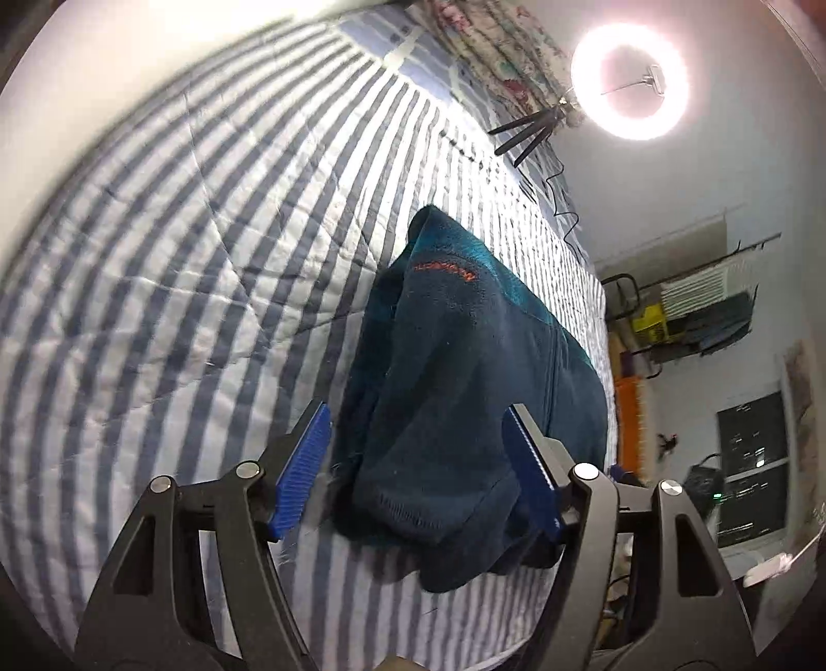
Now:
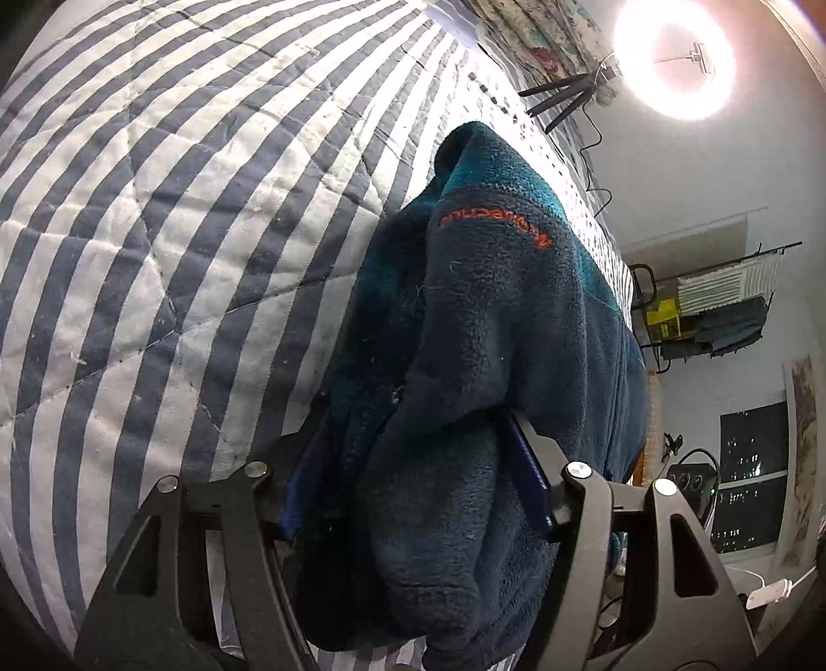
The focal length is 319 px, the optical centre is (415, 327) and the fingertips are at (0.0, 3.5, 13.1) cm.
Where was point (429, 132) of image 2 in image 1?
[406, 201]
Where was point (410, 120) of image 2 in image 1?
[392, 194]
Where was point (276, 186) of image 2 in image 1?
[315, 261]
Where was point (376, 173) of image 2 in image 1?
[371, 242]
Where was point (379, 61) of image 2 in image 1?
[366, 144]
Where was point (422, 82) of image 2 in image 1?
[400, 154]
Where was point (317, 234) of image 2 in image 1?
[340, 288]
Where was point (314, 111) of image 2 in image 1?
[329, 203]
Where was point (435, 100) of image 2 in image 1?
[411, 168]
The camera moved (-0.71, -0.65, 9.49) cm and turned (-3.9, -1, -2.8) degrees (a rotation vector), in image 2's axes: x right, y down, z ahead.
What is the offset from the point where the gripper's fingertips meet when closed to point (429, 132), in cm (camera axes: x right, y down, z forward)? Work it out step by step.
Same point in image 1: (406, 201)
Lens distortion: too large to triangulate
Estimated depth ≈ 19.8 cm
Right of the camera ≈ 1.0 cm
Down from the camera ≈ -14.0 cm
From the fingertips = (right, down, depth) - fingertips = (1.0, -14.0, 19.8) - (0.0, 3.5, 13.1) = (1.0, -17.5, 6.7) cm
Would closing now pinch that exact spot? no
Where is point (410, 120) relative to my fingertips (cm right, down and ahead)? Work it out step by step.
Same point in image 1: (392, 194)
Lens distortion: too large to triangulate
Estimated depth ≈ 18.4 cm
Right of the camera ≈ -0.3 cm
Down from the camera ≈ -14.1 cm
From the fingertips = (right, down, depth) - fingertips = (-0.3, -14.1, 18.4) - (0.0, 3.5, 13.1) = (-0.3, -17.6, 5.3) cm
Would closing now pinch that exact spot? no
